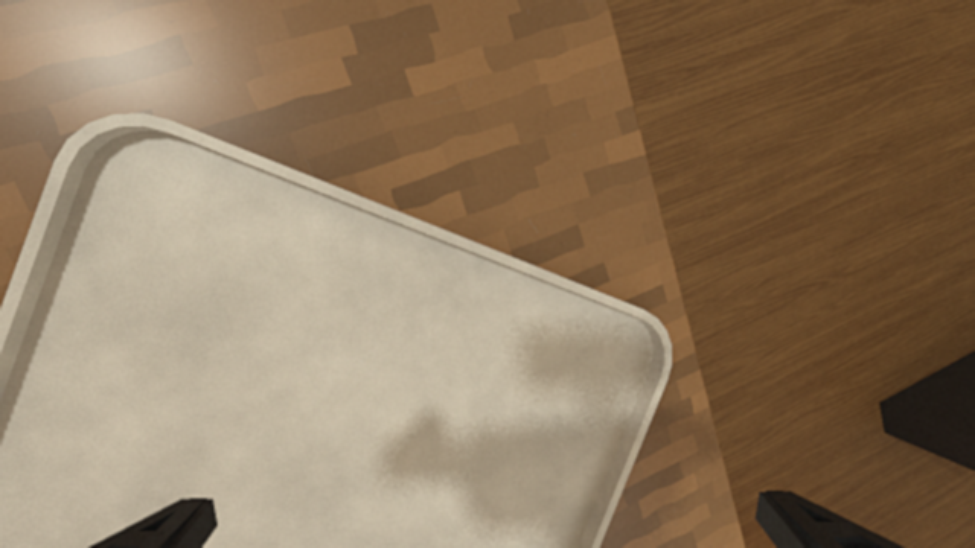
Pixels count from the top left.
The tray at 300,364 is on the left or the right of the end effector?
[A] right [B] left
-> [B]
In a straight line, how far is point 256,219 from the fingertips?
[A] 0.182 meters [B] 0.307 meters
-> [A]
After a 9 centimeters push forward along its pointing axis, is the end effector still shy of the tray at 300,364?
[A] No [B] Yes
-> [B]
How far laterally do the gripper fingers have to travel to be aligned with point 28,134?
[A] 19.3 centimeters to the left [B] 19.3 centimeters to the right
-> [A]
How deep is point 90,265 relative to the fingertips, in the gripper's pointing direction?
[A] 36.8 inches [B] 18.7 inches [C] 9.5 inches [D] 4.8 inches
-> [D]
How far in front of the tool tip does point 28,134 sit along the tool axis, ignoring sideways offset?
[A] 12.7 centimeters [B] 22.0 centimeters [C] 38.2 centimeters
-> [A]
